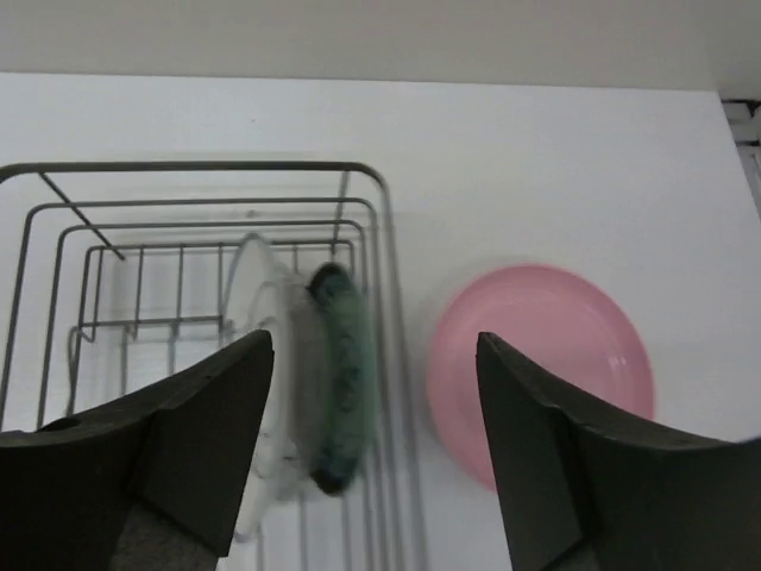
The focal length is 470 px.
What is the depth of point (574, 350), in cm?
41.3
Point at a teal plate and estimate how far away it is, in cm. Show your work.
Position in the image: (350, 422)
Edges: (340, 265), (344, 489)
Size in the image = √((344 - 340)² + (489 - 265)²) = 224 px
Real size ≈ 12.5 cm
Distance = focal length · real size / size in the image = 470 · 12.5 / 224 = 26.2 cm
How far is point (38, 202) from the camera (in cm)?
39.2
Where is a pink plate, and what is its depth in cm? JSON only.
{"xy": [548, 312], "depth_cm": 41.9}
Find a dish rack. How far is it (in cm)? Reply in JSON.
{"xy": [117, 284], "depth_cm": 38.2}
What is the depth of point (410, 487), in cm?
36.7
